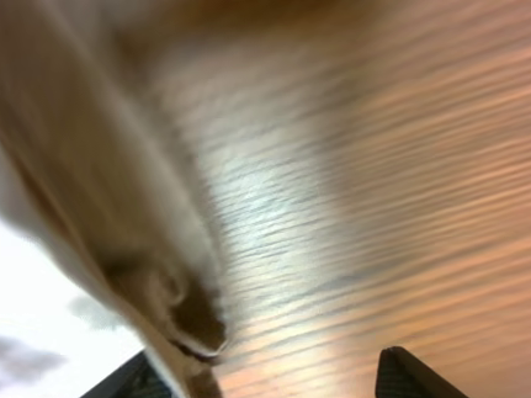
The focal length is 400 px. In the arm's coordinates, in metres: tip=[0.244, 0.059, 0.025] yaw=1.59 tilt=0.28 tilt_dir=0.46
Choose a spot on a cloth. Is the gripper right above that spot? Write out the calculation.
Cloth: pixel (32, 147)
Spot straight below the gripper: (259, 259)
Gap right in the image ≈ -0.052 m
Gap up in the image ≈ 0.041 m
Image right, in the arm's axes = (cos(yaw), sin(yaw)) = (cos(1.59), sin(1.59)) = (-0.019, 1.000)
Image up, in the arm's axes = (-sin(yaw), cos(yaw)) = (-1.000, -0.019)
Move = gap right × image right + gap up × image up = -0.052 × (-0.019, 1.000) + 0.041 × (-1.000, -0.019) = (-0.040, -0.053) m
Goal = tip + move = (0.244, 0.059) + (-0.040, -0.053) = (0.204, 0.006) m
Distance to move = √((-0.040)² + (-0.053)²) = 0.066 m
Lined up (within 0.02 m)? 0.066 ≥ 0.02, so no
